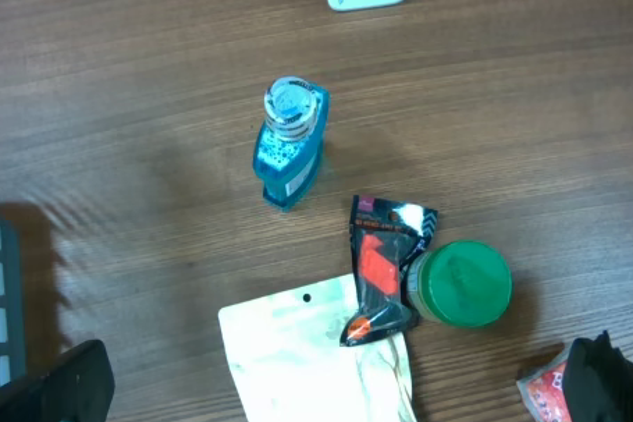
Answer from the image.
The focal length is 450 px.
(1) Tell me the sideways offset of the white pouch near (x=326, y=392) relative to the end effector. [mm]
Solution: 11 mm to the left to line up with the white pouch near (x=326, y=392).
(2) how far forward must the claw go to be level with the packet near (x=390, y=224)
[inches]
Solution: Around 11.5 in forward.
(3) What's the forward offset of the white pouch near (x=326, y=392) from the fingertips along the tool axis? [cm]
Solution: Looks like 19.4 cm.
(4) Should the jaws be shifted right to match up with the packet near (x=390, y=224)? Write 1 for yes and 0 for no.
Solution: 1
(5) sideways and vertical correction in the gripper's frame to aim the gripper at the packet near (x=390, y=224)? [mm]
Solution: Aligning the claw with the packet near (x=390, y=224) in the gripper's frame takes 46 mm to the right and 127 mm down.
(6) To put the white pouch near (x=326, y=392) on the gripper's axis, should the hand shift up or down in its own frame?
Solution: In the gripper's frame, pointing straight at the white pouch near (x=326, y=392) requires the gripper to move down.
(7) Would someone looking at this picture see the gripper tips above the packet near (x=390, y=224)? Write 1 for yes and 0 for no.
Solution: 0.
